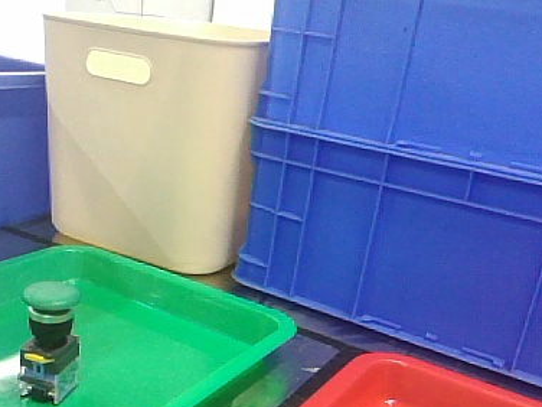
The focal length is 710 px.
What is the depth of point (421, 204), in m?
0.594
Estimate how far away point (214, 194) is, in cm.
69.3
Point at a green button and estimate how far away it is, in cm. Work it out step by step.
Position in the image: (49, 296)
Opposite edges: (23, 296), (80, 296)
Size in the image = 80 - 23 = 57 px
True size ≈ 3.6 cm
Depth = focal length · true size / size in the image = 710 · 3.6 / 57 = 44.8 cm
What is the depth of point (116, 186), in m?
0.731
